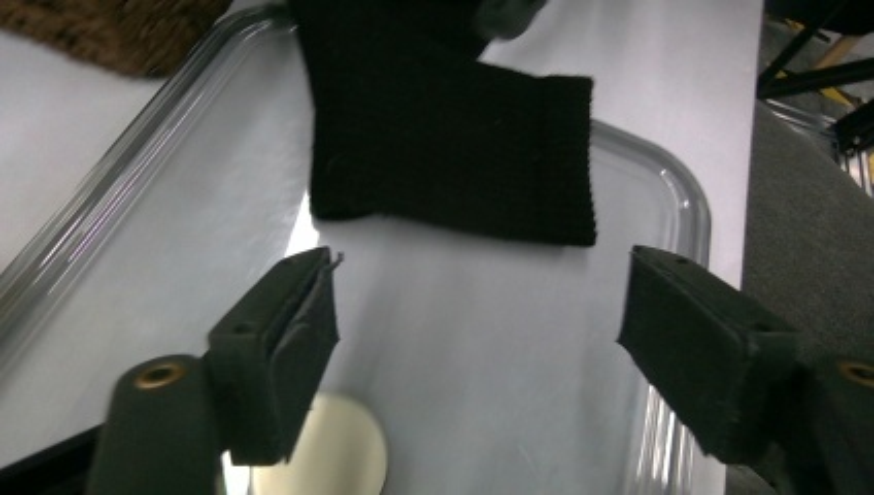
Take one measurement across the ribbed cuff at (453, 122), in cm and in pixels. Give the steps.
Real size ≈ 9.5 cm
Endpoints: (316, 122), (588, 122)
Size in pixels = 588 - 316 = 272 px
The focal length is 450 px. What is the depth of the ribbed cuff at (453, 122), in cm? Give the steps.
Depth = focal length × real size / size in pixels = 450 × 9.5 / 272 = 15.7 cm
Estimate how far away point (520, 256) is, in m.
0.157
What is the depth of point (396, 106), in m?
0.148
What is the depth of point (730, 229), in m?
0.176
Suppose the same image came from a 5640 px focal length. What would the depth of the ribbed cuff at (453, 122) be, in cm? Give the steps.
Depth = focal length × real size / size in pixels = 5640 × 9.5 / 272 = 197.0 cm
